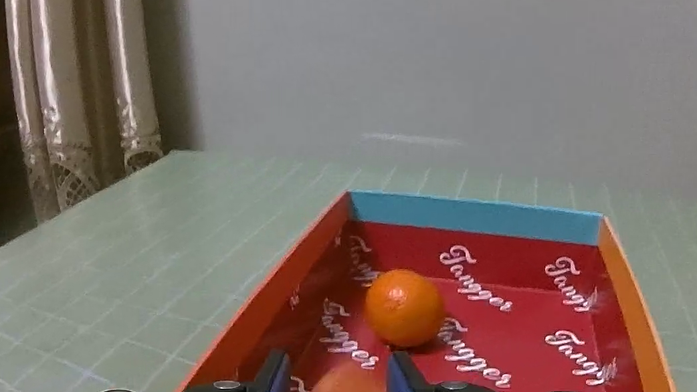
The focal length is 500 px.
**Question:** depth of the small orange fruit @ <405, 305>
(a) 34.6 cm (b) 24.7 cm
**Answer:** b

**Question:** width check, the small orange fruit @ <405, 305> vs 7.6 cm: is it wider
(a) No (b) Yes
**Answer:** a

